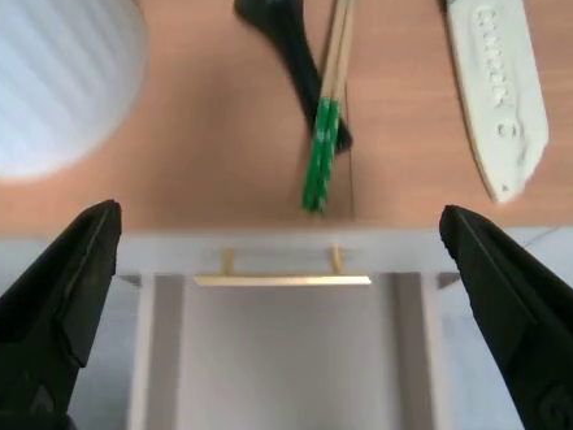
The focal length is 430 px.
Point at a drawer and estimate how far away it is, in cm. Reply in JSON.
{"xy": [299, 369], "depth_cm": 60.6}
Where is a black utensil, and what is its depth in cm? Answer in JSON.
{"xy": [273, 20], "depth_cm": 26.8}
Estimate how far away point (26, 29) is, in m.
0.172
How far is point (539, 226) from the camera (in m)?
0.237
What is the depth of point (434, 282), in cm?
48.9
